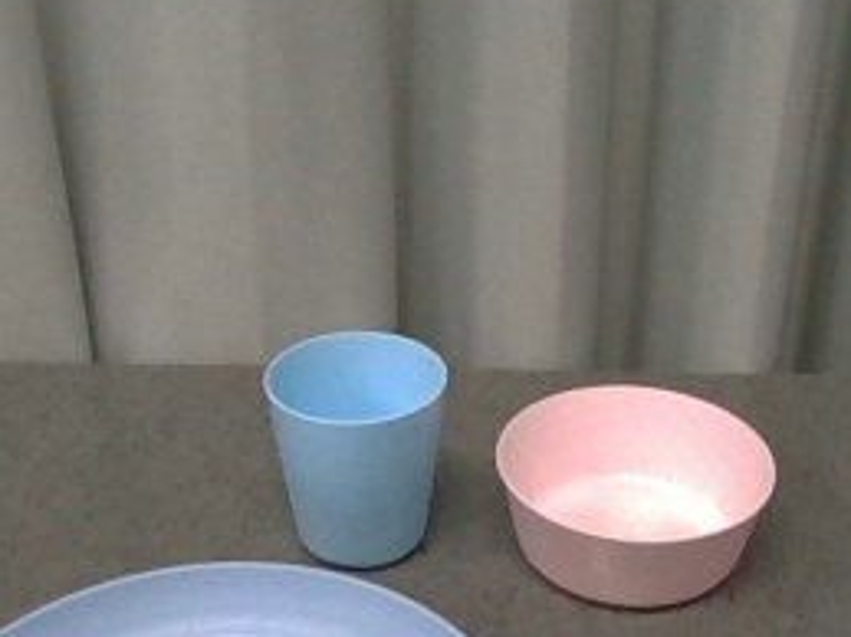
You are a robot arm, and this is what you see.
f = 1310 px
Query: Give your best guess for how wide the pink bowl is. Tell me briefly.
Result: The width across the pink bowl works out to 0.112m.
